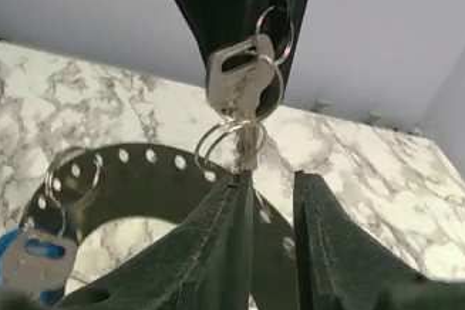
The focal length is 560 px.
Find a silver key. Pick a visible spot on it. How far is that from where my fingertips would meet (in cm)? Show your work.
Where the fingertips would meet: at (272, 186), depth ≈ 14.9 cm
Silver key: at (235, 88), depth ≈ 17.7 cm
Ahead = object depth − fingertip depth = 17.7 − 14.9 = 2.8 cm
Right of the fingertips ≈ -1.3 cm
Down from the fingertips ≈ -2.7 cm
Distance = √(ahead² + right² + down²) = √(2.8² + (-1.3)² + (-2.7)²) = 4.1 cm
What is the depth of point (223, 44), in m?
0.18
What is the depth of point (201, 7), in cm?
18.7
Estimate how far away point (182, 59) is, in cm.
78.3
